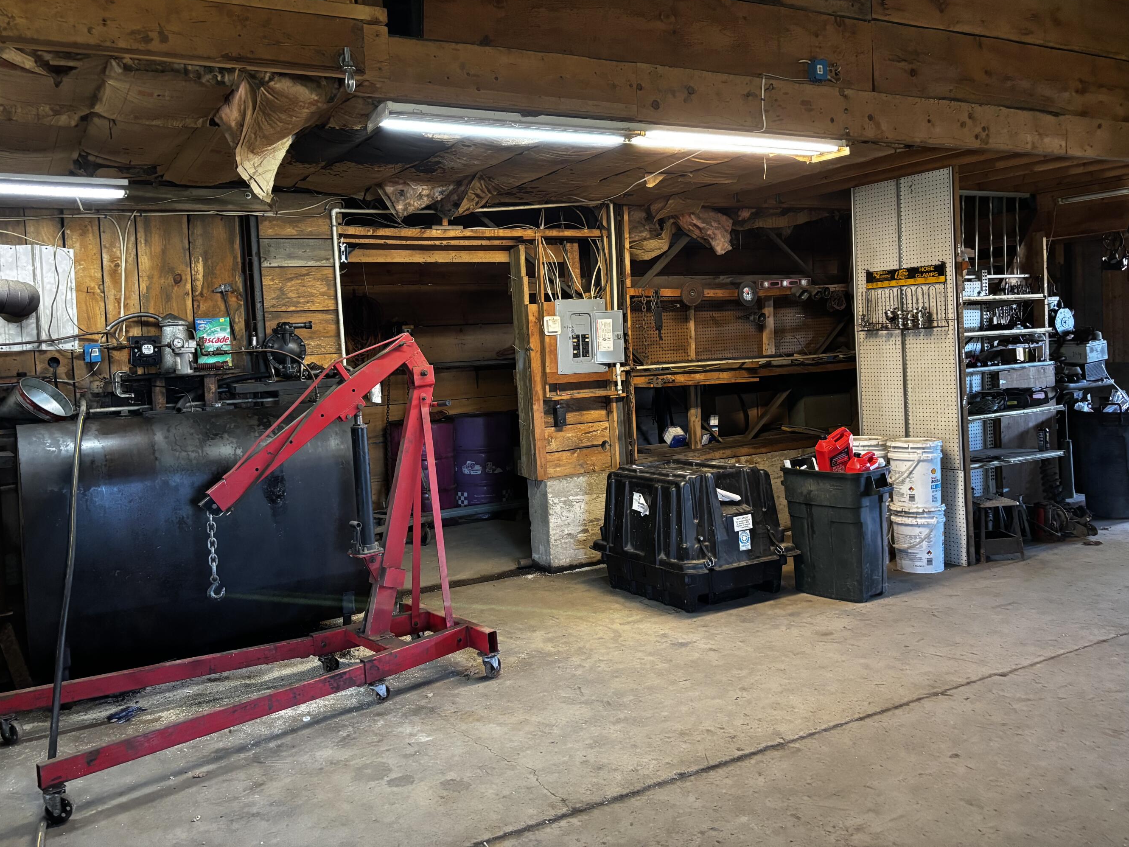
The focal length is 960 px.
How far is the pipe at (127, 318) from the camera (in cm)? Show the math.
Opposite edges: (106, 326), (161, 319)
True size ≈ 27.8 cm
Size in pixels = √((161 − 106)² + (326 − 319)²) = 55 px
Distance from the camera = focal length × true size ÷ size in pixels = 960 × 27.8 ÷ 55 = 485.2 cm
